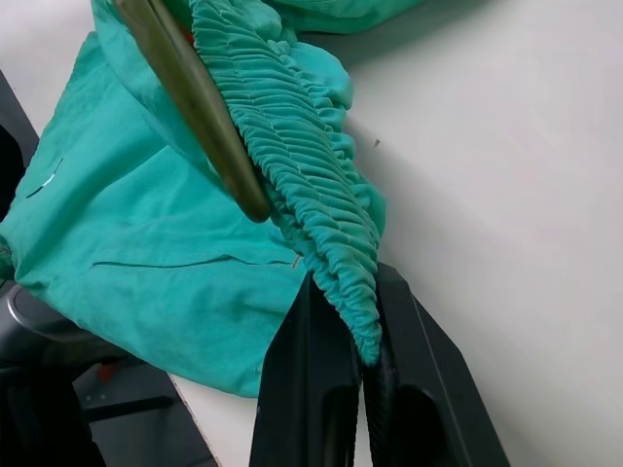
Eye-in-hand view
Question: Can you tell me whether pixel [324, 299] or pixel [361, 17] is closer to the camera?
Answer: Pixel [324, 299]

Question: What distance is pixel [385, 298] from the camera at, in cm? Roughly is fine.
Answer: 7 cm

Question: Estimate the camera's range to pixel [244, 385]. Answer in cm. Roughly is fine.
Answer: 13 cm

Question: Compute the depth of pixel [324, 68] in camera coordinates. Answer in cm. Roughly is fine.
Answer: 13 cm

Question: Depth of pixel [311, 53] from the viewer, in cm? Roughly is fine.
Answer: 14 cm

Question: please estimate depth for pixel [123, 217]
Answer in cm. Roughly is fine.
Answer: 19 cm

